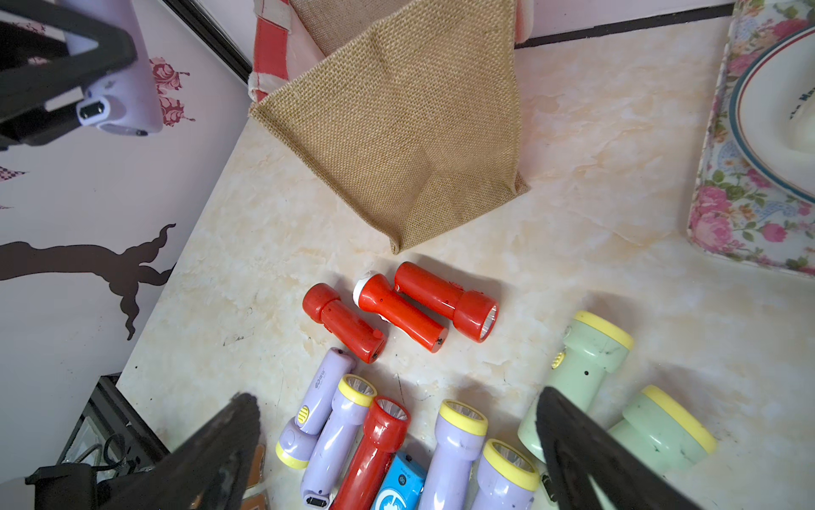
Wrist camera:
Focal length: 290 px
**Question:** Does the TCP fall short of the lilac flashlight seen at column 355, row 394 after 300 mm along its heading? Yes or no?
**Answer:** no

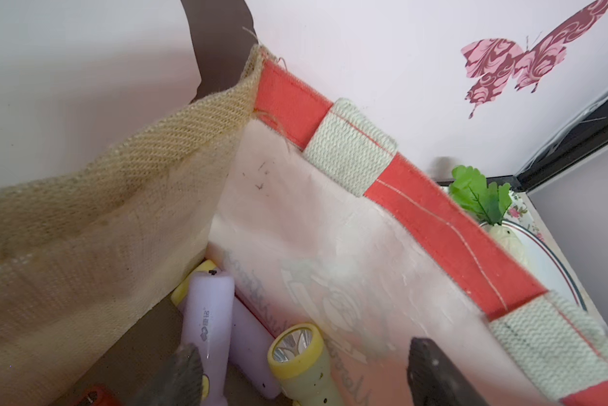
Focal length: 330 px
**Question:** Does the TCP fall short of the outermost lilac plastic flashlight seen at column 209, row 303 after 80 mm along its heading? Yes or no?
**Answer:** yes

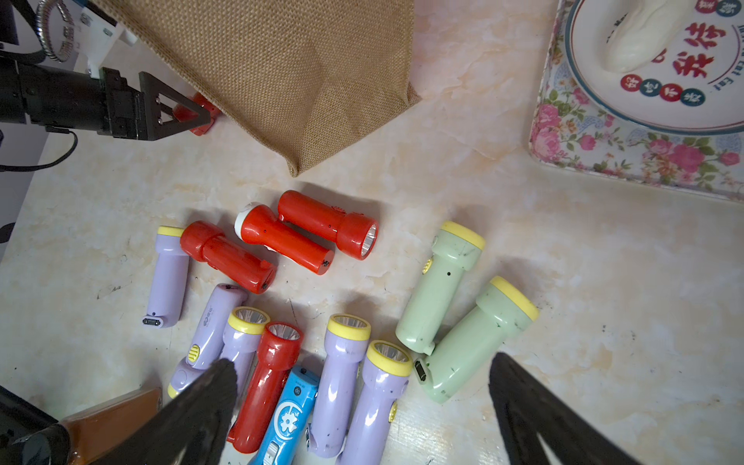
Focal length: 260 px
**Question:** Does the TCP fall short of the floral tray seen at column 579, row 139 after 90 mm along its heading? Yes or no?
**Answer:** yes

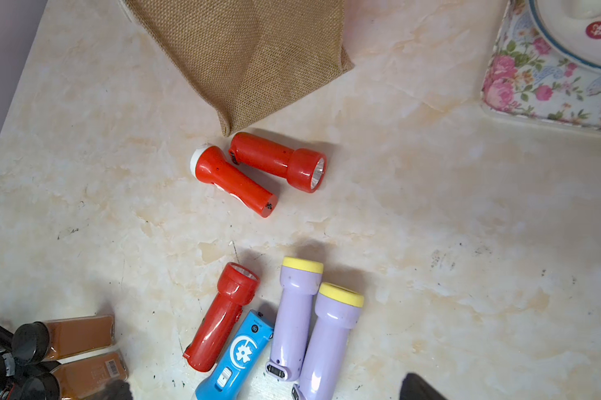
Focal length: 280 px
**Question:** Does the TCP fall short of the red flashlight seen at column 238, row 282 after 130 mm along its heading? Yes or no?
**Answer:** yes

